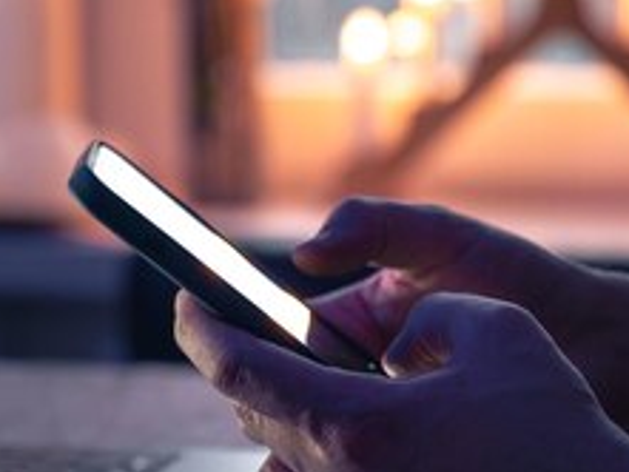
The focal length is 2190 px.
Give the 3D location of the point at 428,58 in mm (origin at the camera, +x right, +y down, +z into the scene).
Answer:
(113, -177, 2174)

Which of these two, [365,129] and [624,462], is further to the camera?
[365,129]

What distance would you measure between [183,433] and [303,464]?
402 millimetres

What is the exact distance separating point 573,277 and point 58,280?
98cm

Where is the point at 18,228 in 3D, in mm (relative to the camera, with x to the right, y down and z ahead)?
(-274, -7, 2031)

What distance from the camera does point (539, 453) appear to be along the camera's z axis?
0.76 metres

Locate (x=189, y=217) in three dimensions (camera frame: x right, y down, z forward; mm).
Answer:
(-51, -8, 897)

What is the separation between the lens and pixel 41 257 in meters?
1.96

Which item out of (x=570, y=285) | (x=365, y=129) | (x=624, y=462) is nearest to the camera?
(x=624, y=462)

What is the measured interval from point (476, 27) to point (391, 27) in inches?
3.6

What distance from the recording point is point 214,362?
79cm

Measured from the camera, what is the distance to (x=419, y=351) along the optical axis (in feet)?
2.67

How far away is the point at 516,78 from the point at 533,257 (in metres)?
1.21

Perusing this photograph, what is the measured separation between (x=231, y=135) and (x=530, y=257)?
114cm

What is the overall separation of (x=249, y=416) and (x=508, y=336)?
103mm

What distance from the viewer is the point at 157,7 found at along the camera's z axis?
230 centimetres

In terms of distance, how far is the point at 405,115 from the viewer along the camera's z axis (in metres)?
2.18

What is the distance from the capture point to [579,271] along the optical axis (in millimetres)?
1055

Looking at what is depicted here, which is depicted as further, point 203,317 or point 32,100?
point 32,100

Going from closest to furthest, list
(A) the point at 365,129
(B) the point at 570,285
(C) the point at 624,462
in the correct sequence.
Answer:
(C) the point at 624,462
(B) the point at 570,285
(A) the point at 365,129

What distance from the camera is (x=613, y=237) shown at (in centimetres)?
190

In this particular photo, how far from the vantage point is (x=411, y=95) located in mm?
2224

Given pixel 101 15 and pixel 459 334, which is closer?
pixel 459 334
